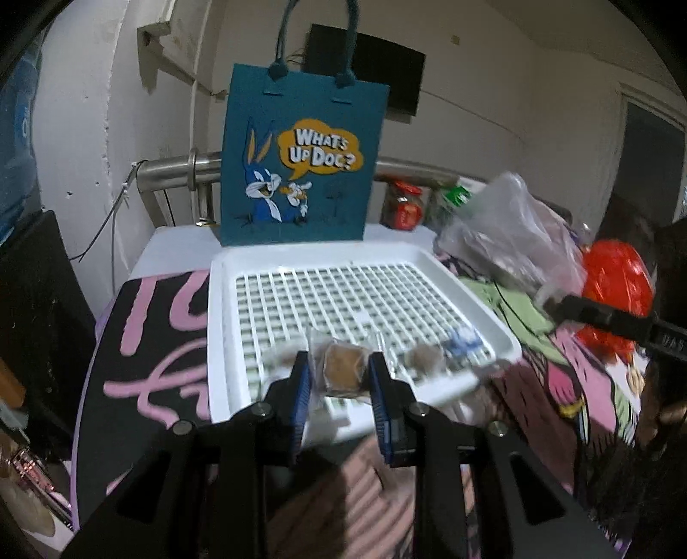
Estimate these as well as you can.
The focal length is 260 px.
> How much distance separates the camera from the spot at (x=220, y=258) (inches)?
Estimated at 11.8 in.
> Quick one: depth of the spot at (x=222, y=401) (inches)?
That's 6.2 in.
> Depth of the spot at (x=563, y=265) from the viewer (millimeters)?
The camera is 353 mm from the spot at (x=563, y=265).
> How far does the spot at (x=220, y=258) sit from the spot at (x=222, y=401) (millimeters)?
194 mm or so.
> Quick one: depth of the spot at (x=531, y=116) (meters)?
1.632 m from the camera.
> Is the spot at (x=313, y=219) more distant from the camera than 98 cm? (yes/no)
No.
